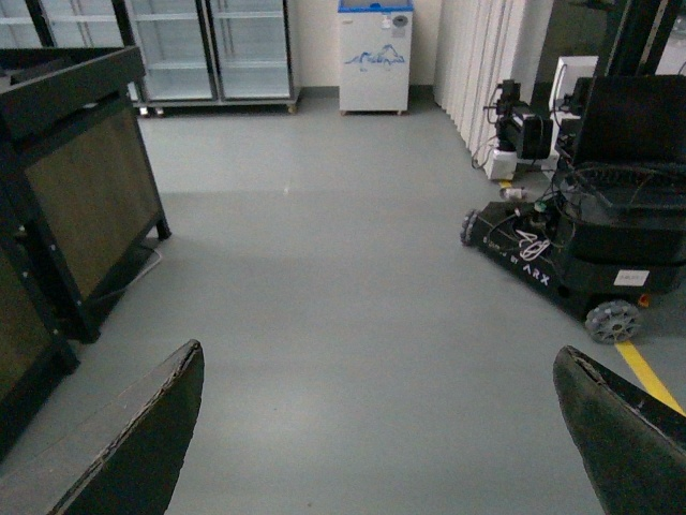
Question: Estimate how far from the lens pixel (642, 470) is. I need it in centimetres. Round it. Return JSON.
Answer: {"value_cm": 7}

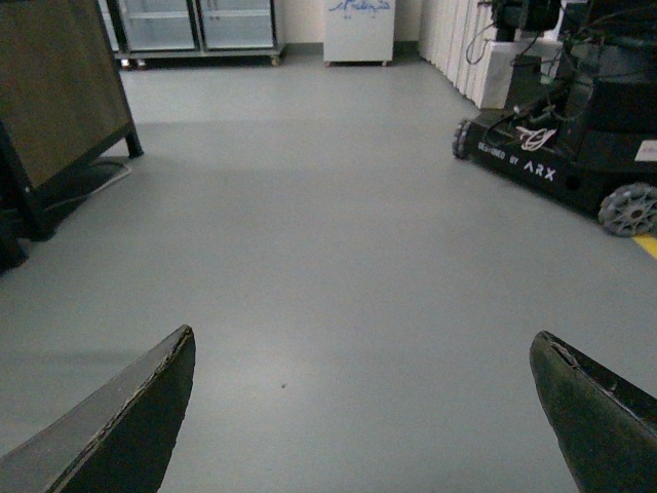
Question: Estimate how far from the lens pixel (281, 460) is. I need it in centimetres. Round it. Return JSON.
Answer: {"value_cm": 60}

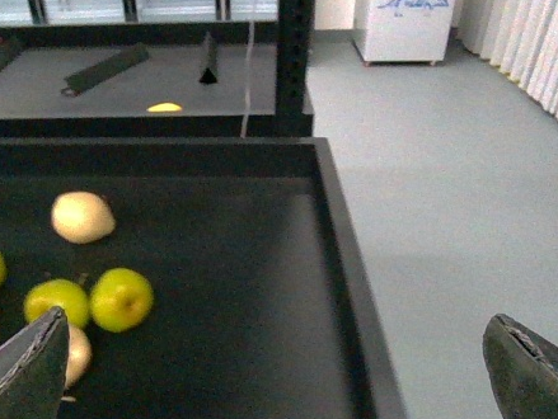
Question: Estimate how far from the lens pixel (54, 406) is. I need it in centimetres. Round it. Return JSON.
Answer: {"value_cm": 9}

